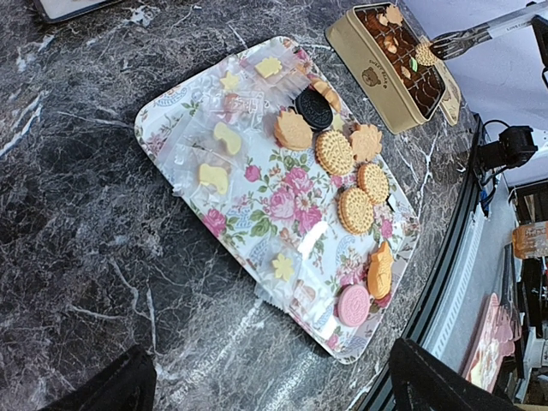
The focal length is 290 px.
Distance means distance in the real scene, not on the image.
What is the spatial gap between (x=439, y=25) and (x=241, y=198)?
766 millimetres

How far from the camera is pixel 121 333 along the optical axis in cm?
17.3

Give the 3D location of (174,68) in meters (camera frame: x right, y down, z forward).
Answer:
(-0.081, -0.121, 0.229)

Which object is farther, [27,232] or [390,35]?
[390,35]

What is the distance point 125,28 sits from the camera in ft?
0.685

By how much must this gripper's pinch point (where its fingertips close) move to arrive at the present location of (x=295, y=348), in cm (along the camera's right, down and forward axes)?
(2.4, 7.3, 14.9)

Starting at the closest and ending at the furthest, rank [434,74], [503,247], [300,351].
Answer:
[300,351] → [434,74] → [503,247]

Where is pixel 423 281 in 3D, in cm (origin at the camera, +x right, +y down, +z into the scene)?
(22.0, 10.4, 36.3)

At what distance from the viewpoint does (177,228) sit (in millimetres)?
209

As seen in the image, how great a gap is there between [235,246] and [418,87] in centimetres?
35.2

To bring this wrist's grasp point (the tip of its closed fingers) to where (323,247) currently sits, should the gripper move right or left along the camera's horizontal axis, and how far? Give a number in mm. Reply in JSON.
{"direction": "right", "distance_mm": 51}

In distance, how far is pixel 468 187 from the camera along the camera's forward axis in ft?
1.693

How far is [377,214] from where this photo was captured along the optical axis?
32.4 cm

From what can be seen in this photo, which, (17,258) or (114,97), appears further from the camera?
(114,97)

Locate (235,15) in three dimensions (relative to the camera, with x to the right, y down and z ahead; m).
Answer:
(-0.035, -0.210, 0.275)

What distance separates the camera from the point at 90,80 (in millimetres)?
189

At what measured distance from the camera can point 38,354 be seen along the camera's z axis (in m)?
0.138

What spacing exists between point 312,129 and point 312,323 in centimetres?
18.5

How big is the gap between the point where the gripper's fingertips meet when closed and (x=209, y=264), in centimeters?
13.3

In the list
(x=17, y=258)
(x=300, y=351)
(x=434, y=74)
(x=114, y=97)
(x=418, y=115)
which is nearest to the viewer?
(x=17, y=258)

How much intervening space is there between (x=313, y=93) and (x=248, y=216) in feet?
0.483

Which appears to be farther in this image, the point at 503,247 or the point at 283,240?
the point at 503,247

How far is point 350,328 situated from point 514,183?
2.875 feet

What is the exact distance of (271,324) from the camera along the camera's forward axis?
0.765 feet

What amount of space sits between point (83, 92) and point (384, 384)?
16.88 inches

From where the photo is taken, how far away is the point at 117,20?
0.674 ft

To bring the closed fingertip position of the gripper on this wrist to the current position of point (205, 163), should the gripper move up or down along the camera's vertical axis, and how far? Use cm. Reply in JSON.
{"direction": "up", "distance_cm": 8.6}
